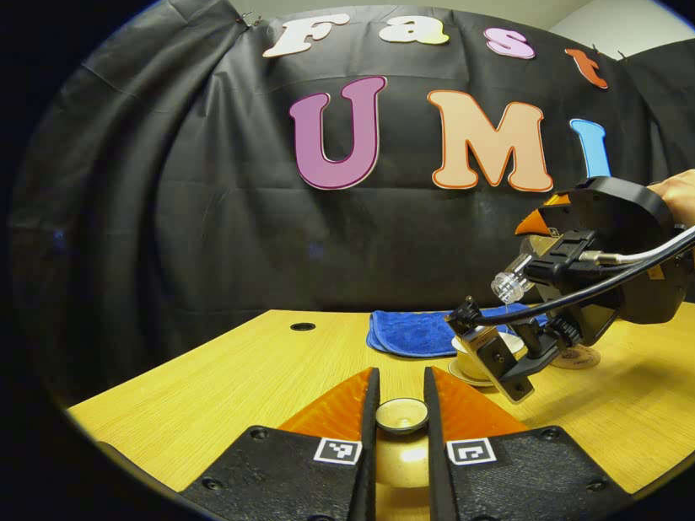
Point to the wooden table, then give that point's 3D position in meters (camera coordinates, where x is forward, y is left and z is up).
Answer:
[226,383], at (0.290, 0.165, -0.175)

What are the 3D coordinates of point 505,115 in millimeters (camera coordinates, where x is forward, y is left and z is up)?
(540, -406, 455)

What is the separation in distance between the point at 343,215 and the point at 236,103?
53.9cm

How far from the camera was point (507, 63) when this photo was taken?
52.2 centimetres

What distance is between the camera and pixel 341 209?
0.646 m

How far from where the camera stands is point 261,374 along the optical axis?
327 millimetres

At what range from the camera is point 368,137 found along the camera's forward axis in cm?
53.5

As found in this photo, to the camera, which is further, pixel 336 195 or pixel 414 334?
pixel 336 195

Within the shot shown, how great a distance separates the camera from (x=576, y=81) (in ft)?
1.564

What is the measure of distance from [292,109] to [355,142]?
26.9 centimetres

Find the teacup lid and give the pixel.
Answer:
[401, 414]

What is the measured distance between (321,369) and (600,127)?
109.5cm

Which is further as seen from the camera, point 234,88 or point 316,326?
point 234,88

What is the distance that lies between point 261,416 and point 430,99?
803mm

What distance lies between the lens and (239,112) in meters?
0.650

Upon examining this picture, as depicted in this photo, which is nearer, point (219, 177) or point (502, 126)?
point (502, 126)

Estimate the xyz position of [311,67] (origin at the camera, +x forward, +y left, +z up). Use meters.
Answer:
(0.623, 0.153, 0.662)

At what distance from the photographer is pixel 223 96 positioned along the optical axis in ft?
2.049

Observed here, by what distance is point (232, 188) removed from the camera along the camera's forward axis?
2.220ft
